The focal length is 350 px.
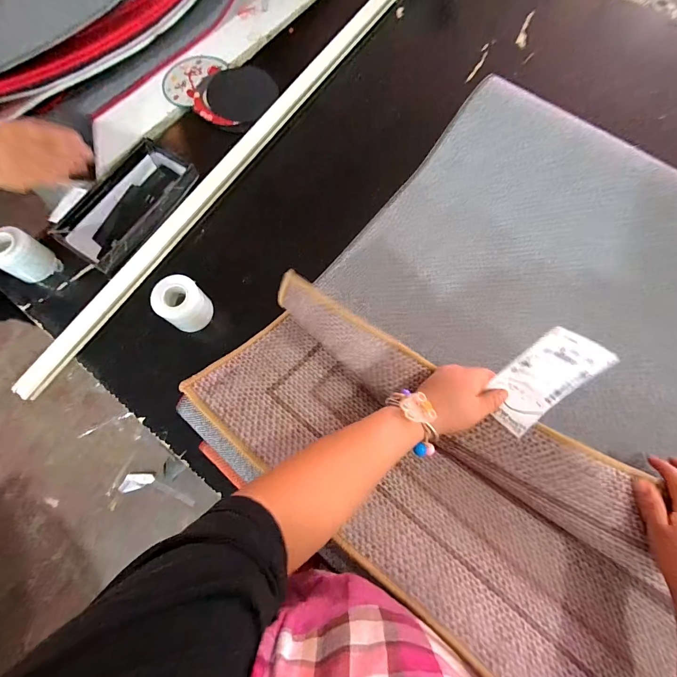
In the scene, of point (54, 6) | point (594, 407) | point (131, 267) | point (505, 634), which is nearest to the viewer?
point (505, 634)

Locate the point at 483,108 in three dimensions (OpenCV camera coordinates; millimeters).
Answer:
(222, -351, 537)

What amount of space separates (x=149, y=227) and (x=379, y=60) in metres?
0.560

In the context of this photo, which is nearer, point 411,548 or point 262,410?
point 411,548

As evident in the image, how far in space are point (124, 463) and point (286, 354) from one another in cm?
106.2

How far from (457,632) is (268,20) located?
1059mm

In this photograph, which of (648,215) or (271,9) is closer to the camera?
(648,215)

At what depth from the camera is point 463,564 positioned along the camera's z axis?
0.367 m

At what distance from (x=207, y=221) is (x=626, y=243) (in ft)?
2.042

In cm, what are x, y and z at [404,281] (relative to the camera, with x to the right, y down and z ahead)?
(9.6, -8.4, 51.5)

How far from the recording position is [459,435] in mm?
410

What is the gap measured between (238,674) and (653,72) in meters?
1.117

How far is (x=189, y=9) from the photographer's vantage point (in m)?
0.695

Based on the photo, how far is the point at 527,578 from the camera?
37.6 centimetres

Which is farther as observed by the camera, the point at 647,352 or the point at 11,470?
the point at 11,470

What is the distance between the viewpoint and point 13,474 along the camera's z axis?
1189 millimetres

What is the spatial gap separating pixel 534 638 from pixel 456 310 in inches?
14.44

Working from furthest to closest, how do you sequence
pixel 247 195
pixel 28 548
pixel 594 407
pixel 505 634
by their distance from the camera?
pixel 28 548 → pixel 247 195 → pixel 594 407 → pixel 505 634

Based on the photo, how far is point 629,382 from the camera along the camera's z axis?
45.7 cm

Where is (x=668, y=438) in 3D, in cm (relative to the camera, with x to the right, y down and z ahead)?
(41.4, 12.5, 44.0)

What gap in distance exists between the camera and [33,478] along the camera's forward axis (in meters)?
1.187

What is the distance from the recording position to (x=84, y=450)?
1.218 m

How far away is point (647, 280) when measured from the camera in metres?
0.461
